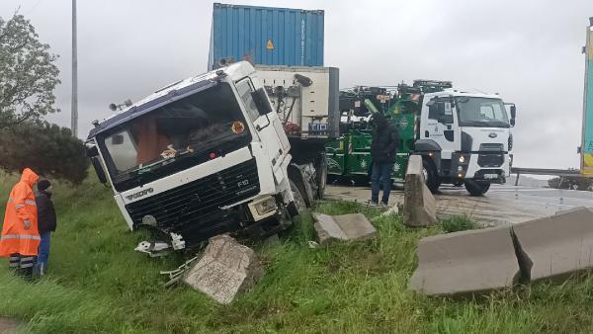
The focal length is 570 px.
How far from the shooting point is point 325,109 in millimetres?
10461

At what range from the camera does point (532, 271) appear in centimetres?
490

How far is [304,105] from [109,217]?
4.55 meters

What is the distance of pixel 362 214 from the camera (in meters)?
7.42

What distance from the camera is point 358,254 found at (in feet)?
21.3

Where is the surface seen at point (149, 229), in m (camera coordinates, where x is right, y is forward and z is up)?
(-1.85, 7.15, -0.79)

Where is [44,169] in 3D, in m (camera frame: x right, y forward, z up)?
(-6.38, 14.39, -0.06)

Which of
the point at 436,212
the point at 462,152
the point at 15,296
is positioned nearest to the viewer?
the point at 15,296

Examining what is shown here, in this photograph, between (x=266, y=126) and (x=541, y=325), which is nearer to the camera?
(x=541, y=325)

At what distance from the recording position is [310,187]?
979cm

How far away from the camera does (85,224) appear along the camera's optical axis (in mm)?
11125

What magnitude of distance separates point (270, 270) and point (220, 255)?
0.58 metres

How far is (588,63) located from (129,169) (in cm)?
576

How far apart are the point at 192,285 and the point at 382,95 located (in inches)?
382

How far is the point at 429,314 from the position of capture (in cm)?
481

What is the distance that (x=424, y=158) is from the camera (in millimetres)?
13219

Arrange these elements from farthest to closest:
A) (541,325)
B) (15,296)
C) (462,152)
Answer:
1. (462,152)
2. (15,296)
3. (541,325)

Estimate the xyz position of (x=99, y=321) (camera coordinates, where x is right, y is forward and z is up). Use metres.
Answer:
(-1.79, 5.14, -1.40)

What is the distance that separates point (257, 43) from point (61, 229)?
223 inches

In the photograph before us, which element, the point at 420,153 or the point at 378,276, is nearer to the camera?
the point at 378,276

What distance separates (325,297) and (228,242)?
4.78ft

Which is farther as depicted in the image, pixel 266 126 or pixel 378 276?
pixel 266 126

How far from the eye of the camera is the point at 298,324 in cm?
519
